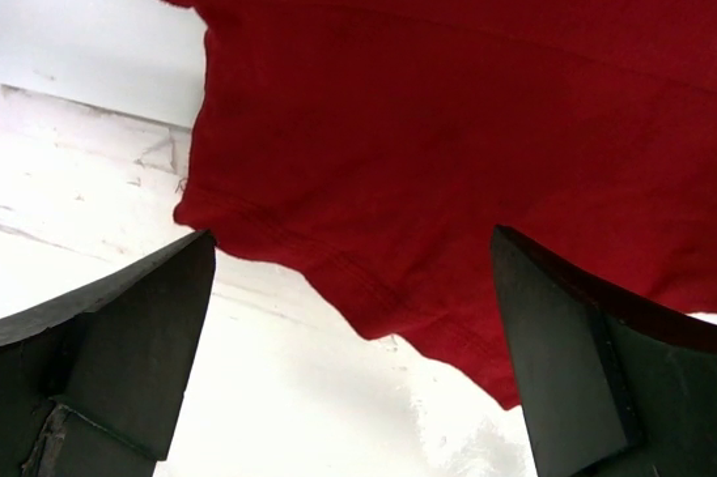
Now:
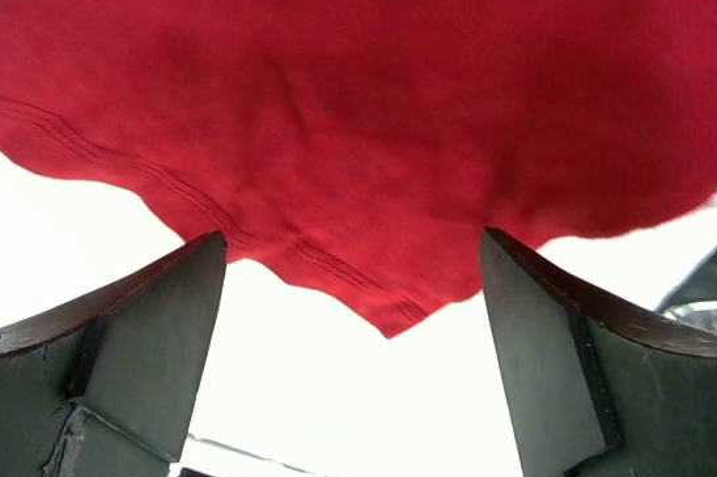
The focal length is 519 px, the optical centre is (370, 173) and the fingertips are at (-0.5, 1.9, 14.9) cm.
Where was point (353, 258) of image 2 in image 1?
[490, 332]
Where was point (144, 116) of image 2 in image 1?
[338, 210]
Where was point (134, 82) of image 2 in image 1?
[337, 183]
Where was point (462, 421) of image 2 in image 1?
out of view
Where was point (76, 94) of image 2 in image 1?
[284, 190]
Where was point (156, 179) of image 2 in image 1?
[328, 261]
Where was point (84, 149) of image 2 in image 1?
[278, 234]
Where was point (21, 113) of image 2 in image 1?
[230, 203]
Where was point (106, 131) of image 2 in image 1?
[301, 220]
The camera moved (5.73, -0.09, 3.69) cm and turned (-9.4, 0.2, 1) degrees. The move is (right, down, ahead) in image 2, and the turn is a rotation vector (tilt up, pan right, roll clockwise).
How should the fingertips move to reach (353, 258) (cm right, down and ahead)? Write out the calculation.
Match in image 1: (490, 332)
Lens distortion: small
Corrected for the turn = (490, 332) rotated by (9.4, -0.2, -1) degrees = (486, 240)
Parallax in x = 486 - 353 = 133 px
Pixels from centre = 486 - 370 = 116 px
Depth = (focal length * move right - pixels from centre * move ahead) / parallax = (519 * 5.73 - 116 * 3.69) / 133 = (2973.87 - 428.04) / 133 = 2545.83 / 133 = 19.1 cm
Right of the camera = (x - centre x) * depth / focal length = (353 - 370) * 19.1 / 519 = -0.6 cm
Down from the camera = (y - centre y) * depth / focal length = (258 - 173) * 19.1 / 519 = 3.1 cm
Offset = (right, down, depth) - fingertips = (-0.6, 3.1, 19.1) - (-0.5, 1.9, 14.9) = (-0.1, 1.2, 4.2) cm
Between the fingers? no
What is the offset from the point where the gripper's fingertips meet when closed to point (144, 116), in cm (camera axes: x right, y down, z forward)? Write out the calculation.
Match in image 1: (338, 210)
Lens distortion: small
Corrected for the turn = (338, 210) rotated by (9.4, -0.2, -1) degrees = (336, 125)
Parallax in x = 336 - 144 = 192 px
Pixels from centre = 336 - 370 = -34 px
Depth = (focal length * move right - pixels from centre * move ahead) / parallax = (519 * 5.73 - (-34) * 3.69) / 192 = (2973.87 - (-125.46)) / 192 = 3099.33 / 192 = 16.1 cm
Right of the camera = (x - centre x) * depth / focal length = (144 - 370) * 16.1 / 519 = -7.0 cm
Down from the camera = (y - centre y) * depth / focal length = (116 - 173) * 16.1 / 519 = -1.8 cm
Offset = (right, down, depth) - fingertips = (-7.0, -1.8, 16.1) - (-0.5, 1.9, 14.9) = (-6.5, -3.7, 1.2) cm
Between the fingers? no
